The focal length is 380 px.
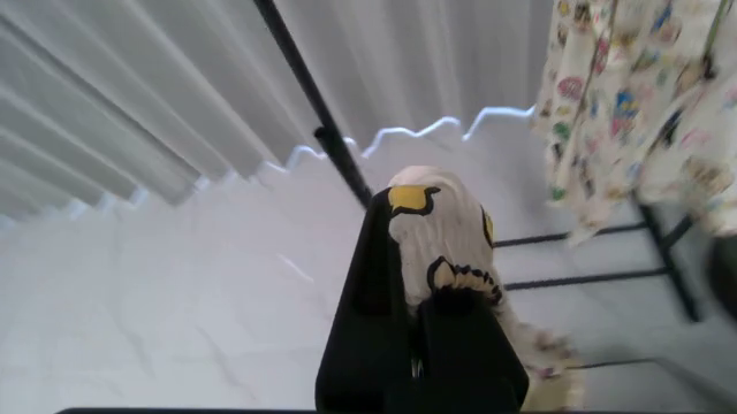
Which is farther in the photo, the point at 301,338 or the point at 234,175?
the point at 234,175

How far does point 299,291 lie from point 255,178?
0.592 meters

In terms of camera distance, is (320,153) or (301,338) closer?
(301,338)

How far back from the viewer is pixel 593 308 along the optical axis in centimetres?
103.6

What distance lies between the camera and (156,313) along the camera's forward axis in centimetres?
149.0

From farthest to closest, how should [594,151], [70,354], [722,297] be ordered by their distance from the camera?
[70,354] → [722,297] → [594,151]

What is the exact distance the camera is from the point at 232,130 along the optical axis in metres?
1.461

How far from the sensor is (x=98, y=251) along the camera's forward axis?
1744mm

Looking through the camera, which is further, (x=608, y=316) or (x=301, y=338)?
(x=301, y=338)

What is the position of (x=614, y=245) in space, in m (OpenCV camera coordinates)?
(0.737, 0.108, 1.103)

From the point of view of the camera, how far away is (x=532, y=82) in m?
1.285

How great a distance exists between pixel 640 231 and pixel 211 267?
151.0cm

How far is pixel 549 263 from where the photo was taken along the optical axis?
1.131 metres

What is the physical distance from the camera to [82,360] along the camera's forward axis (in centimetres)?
148.9

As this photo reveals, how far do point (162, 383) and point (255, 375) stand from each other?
0.370 meters

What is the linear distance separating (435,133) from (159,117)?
3.428 feet

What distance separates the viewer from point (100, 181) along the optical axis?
5.578ft

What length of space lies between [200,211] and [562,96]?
1506 mm

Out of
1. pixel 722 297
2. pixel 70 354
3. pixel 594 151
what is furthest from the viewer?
pixel 70 354

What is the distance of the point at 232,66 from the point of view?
123.1 cm

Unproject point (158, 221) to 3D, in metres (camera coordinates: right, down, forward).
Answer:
(-0.958, 0.056, 1.710)

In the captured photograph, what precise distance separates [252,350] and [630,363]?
3.566ft

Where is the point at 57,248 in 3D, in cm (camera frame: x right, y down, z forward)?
(-153.3, 19.7, 182.7)
